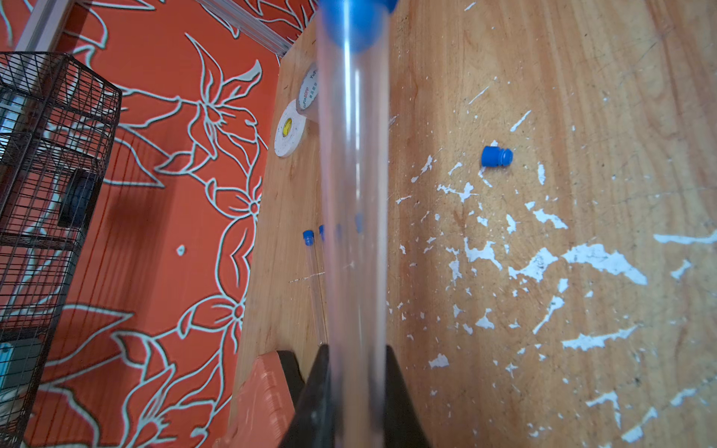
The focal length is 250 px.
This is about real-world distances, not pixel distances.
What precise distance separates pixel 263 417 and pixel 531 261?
13.21 inches

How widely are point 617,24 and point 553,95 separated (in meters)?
0.050

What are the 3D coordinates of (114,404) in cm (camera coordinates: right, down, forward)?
(-42.2, 29.9, 42.5)

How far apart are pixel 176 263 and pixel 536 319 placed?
0.606 m

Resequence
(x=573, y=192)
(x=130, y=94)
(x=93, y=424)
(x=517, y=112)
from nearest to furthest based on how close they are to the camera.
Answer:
(x=573, y=192), (x=517, y=112), (x=93, y=424), (x=130, y=94)

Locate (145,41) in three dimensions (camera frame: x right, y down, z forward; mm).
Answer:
(-462, -348, 531)

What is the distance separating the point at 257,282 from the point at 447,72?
0.494 metres

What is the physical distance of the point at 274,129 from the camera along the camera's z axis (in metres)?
0.648

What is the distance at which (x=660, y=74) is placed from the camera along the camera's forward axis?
5.93 inches

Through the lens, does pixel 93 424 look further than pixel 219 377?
No

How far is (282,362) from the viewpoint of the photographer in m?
0.351

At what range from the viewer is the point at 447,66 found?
270 mm

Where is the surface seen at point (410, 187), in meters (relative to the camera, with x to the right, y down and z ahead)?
(0.052, -0.030, 0.275)

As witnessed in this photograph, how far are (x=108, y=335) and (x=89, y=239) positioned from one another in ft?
0.521

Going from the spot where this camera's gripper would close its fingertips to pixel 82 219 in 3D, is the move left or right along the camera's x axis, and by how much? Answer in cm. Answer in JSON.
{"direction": "left", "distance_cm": 38.6}

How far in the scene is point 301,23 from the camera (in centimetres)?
70.1

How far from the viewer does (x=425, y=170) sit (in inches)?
10.40

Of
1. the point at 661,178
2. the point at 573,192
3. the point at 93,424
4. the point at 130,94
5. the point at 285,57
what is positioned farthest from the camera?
the point at 285,57

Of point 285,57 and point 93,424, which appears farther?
point 285,57

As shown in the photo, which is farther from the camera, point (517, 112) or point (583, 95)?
point (517, 112)

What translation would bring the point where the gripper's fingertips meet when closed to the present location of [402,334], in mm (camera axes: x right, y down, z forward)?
(39, 58, 152)

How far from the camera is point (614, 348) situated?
143mm

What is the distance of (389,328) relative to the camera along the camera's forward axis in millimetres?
261

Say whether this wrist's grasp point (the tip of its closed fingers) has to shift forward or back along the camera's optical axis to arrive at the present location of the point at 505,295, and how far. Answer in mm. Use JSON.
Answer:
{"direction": "forward", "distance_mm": 94}

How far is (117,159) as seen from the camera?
0.473 metres

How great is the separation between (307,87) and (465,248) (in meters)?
0.360

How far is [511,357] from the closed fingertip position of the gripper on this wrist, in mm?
141
